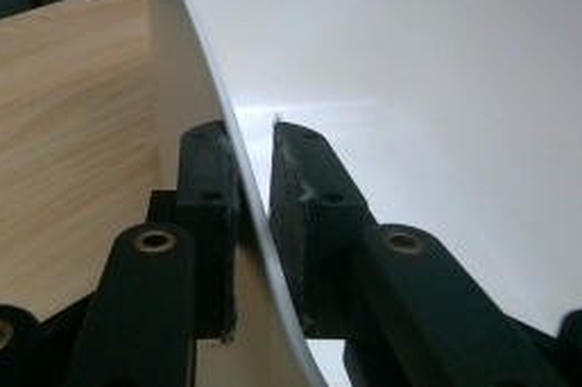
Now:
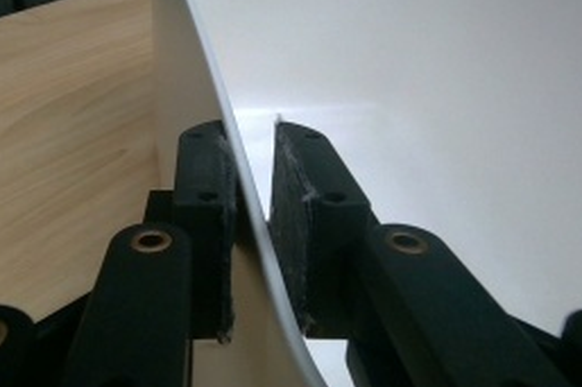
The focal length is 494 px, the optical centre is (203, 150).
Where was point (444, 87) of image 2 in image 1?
[465, 83]
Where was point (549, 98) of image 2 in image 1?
[572, 94]
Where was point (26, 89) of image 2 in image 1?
[46, 83]
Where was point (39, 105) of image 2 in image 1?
[60, 99]
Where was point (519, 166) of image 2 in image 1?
[541, 163]
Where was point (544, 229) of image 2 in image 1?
[566, 227]
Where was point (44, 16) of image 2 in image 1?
[63, 12]
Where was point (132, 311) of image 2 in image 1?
on the gripper
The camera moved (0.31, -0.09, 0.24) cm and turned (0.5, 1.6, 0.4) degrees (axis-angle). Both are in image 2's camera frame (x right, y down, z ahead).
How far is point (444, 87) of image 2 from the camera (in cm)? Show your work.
Match in image 1: (465, 83)
Lens distortion: small
With the camera's turn undone = (465, 83) rotated by (-0.5, -1.6, -0.4) degrees = (447, 87)
Parallax in x = 447 − 444 = 3 px, too small to triangulate
Estimated depth ≈ 28.2 cm
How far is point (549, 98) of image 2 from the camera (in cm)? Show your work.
Match in image 1: (572, 94)
Lens distortion: small
With the camera's turn undone = (572, 94) rotated by (-0.5, -1.6, -0.4) degrees = (550, 97)
Parallax in x = 550 − 549 = 1 px, too small to triangulate
Estimated depth ≈ 22.8 cm
